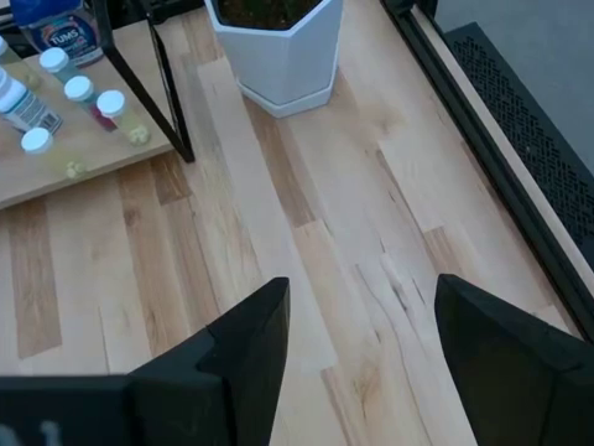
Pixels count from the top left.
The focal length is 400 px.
The gripper's vertical error to the plant pot at column 284, row 61, expressed in its own frame, is 2.7 inches up.
The gripper's vertical error to the bottle at column 110, row 103, expressed in its own frame, is 1.2 inches up.
From the hand's current position, the bottle at column 110, row 103 is to the left.
I need to move sideways to line up with the ribbed white round cap at column 38, row 140, and the move is 11.1 inches left.
The arm's lateral step to align the jaws with the plant pot at column 284, row 61 is 2.1 inches left.
Looking down the gripper's axis, the fingertips are behind the plant pot at column 284, row 61 by 13.2 inches.
